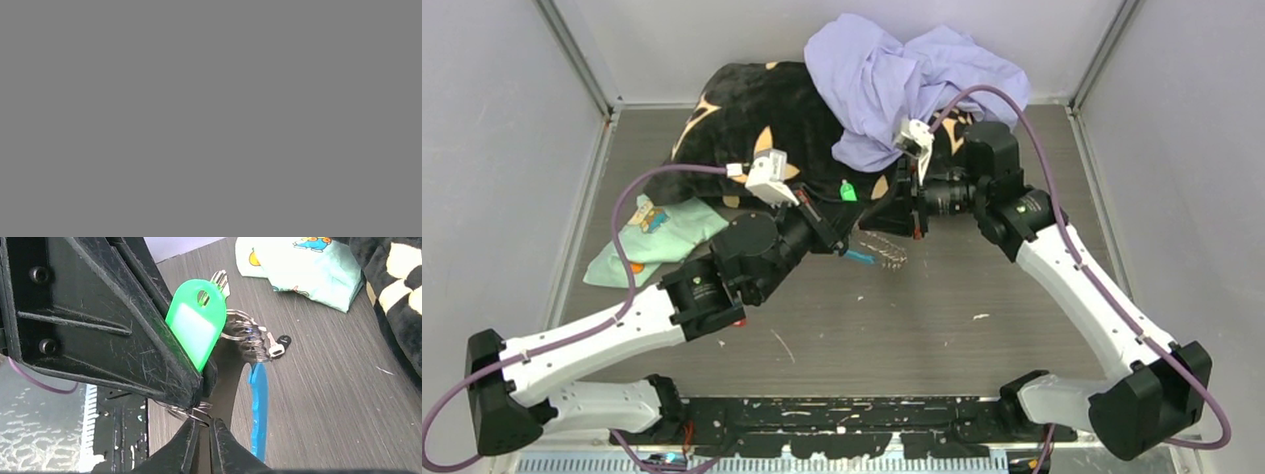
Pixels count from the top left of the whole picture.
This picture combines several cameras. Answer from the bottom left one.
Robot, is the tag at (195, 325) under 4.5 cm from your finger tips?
no
